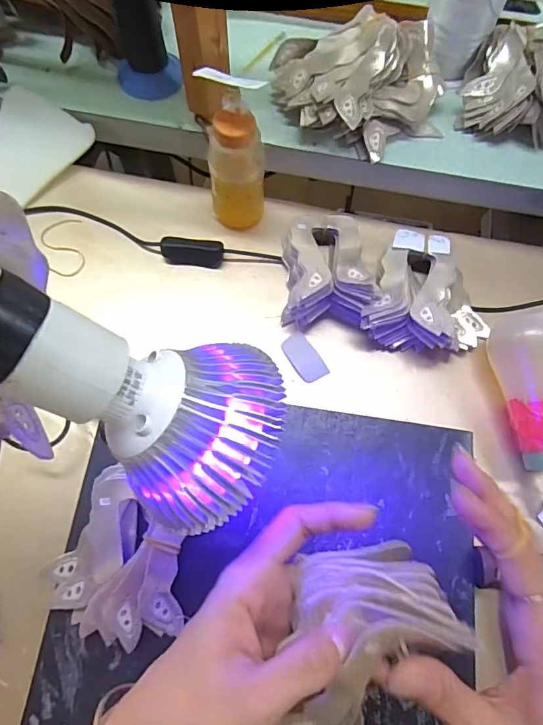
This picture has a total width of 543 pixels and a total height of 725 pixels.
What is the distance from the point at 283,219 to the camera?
18.73 inches

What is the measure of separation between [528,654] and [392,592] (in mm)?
65

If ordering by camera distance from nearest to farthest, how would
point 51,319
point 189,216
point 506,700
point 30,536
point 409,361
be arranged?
point 51,319
point 506,700
point 30,536
point 409,361
point 189,216

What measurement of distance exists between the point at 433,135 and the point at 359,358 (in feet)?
0.842

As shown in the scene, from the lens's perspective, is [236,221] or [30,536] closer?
[30,536]

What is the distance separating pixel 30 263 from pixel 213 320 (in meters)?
0.264

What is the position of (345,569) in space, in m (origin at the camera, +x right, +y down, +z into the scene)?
(0.035, 0.098, 0.216)

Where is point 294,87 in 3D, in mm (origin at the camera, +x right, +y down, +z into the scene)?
(23, -279, 465)

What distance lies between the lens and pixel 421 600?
0.674ft

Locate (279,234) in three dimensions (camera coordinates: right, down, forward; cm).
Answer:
(0.8, -13.1, 47.0)

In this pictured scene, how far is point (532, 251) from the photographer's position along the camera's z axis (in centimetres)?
46.1

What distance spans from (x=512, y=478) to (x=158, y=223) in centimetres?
41.2

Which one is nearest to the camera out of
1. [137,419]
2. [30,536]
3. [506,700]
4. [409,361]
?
[137,419]

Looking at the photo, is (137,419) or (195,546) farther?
(195,546)

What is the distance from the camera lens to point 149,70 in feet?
1.584

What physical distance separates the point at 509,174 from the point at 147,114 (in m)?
0.383

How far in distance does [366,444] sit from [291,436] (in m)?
0.063

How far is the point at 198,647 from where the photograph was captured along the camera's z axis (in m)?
0.197

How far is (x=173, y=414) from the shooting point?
17.8cm

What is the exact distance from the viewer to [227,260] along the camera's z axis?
0.464m

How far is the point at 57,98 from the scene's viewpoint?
19.00 inches

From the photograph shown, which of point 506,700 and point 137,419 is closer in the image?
point 137,419

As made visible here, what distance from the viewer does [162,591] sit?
32.5 centimetres
